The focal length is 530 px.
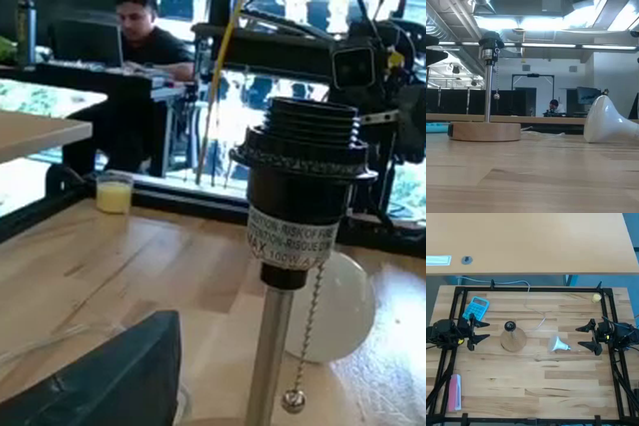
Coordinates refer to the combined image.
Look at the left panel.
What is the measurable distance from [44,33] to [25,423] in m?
2.780

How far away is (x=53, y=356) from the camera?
422mm

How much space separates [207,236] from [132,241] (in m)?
0.106

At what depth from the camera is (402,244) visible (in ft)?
2.435

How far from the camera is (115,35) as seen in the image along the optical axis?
2.503m

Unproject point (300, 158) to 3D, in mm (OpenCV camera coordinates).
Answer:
(30, -18, 178)

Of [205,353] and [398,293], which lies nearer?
[205,353]

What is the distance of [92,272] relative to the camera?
22.71 inches

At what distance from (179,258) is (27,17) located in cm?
205.7

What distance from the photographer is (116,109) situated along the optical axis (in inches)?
99.84

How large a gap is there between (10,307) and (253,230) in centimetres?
36.0

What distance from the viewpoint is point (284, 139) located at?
0.595 ft

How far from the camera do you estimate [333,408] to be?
390 mm

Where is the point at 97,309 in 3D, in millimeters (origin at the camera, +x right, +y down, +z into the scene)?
(-107, 90, 502)

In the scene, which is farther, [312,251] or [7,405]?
[312,251]

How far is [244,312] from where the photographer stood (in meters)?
0.523

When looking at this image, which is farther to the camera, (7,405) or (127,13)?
(127,13)
